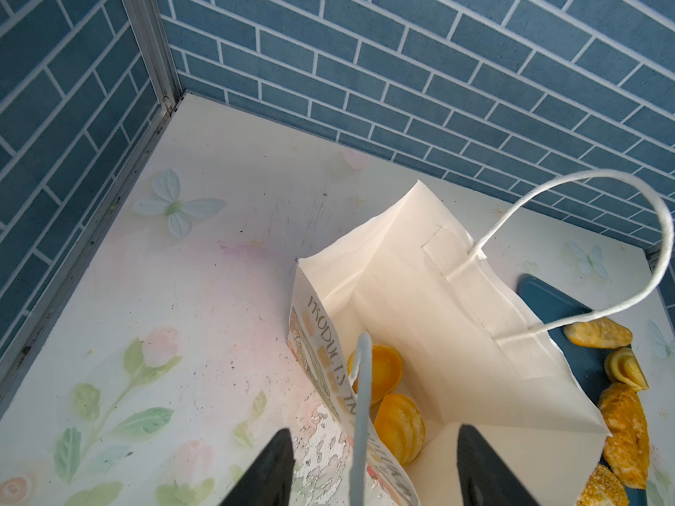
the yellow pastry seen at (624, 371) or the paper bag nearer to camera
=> paper bag
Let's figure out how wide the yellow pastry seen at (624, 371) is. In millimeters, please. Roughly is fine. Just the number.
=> 55
